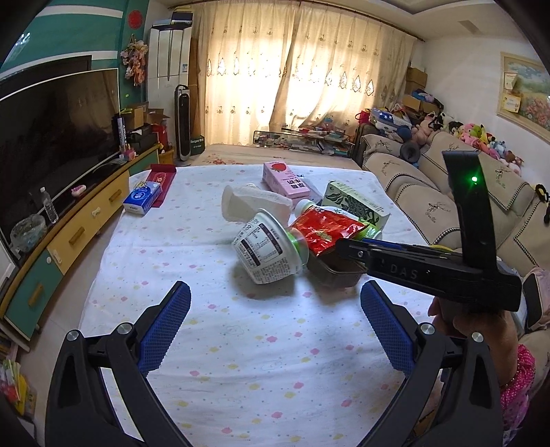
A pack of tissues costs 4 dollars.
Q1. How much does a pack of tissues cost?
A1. 4 dollars

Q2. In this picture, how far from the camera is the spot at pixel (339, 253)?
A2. About 0.21 m.

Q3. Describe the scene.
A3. A living room has a large white table in the middle with several packets and boxes on it. A television stands on the left, a sofa with soft toys along its back is on the right, and light comes through cream curtains at the back. A black gripper reaches in from the front.

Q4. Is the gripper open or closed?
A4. Open

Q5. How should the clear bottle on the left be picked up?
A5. Gently, keeping it upright

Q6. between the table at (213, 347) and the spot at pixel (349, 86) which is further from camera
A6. The spot at pixel (349, 86).

